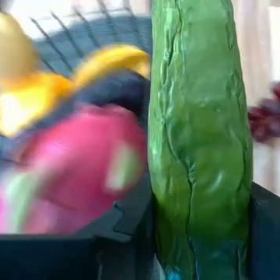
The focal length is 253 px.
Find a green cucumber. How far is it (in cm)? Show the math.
Location: (198, 132)
Opposite edges: (149, 140), (250, 140)
Apparent size = 250 − 149 = 101 px
Physical size ≈ 3.2 cm
Depth = focal length × physical size ÷ apparent size = 253 × 3.2 ÷ 101 = 8.0 cm
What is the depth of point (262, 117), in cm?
27.3
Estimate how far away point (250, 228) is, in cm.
8.2
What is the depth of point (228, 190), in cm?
7.7
